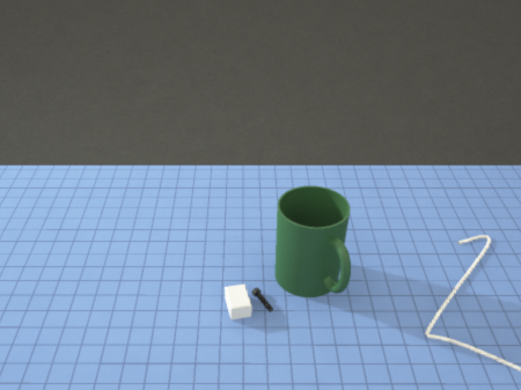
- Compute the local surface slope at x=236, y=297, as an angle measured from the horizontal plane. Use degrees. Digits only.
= 0
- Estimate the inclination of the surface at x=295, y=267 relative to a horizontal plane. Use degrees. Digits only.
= 89
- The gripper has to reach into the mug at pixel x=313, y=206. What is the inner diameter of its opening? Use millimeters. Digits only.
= 69
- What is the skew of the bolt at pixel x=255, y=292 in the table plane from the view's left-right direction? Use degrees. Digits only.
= 59
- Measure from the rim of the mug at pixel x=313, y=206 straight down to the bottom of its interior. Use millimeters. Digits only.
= 88
